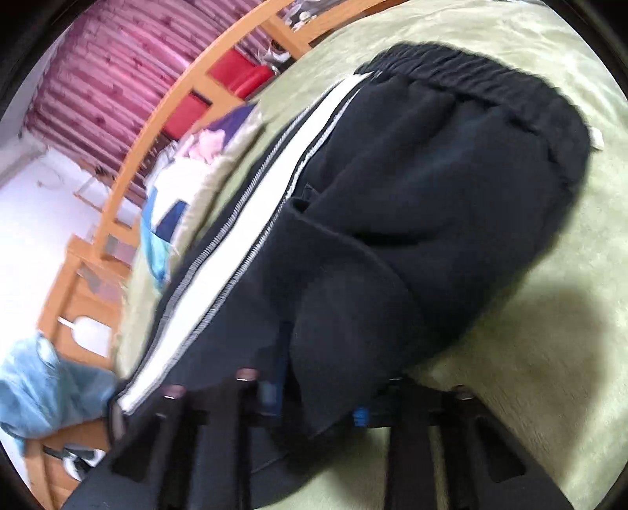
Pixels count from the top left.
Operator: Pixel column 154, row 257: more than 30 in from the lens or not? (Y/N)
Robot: N
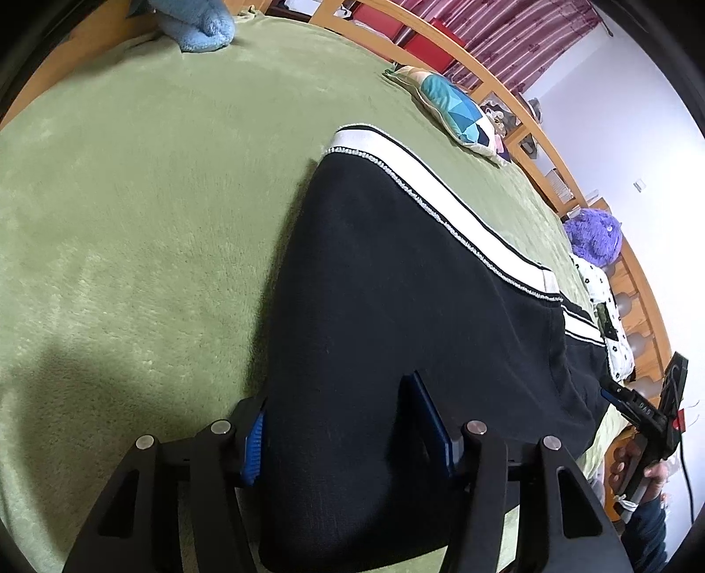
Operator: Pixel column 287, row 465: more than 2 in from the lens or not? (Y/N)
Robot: Y
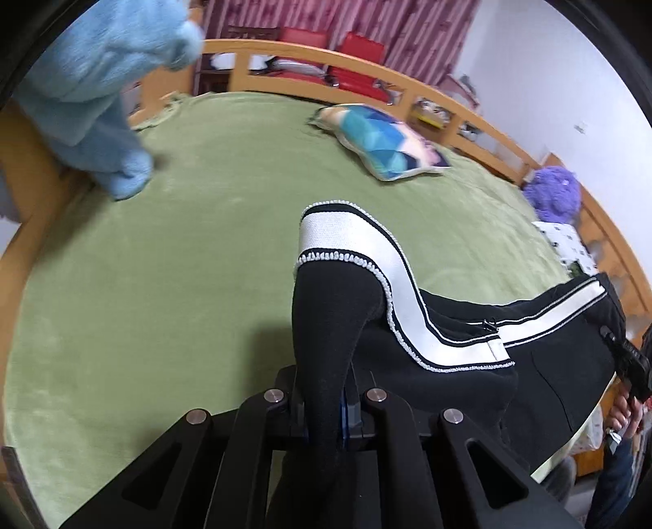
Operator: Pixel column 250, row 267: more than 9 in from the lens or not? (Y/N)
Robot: Y
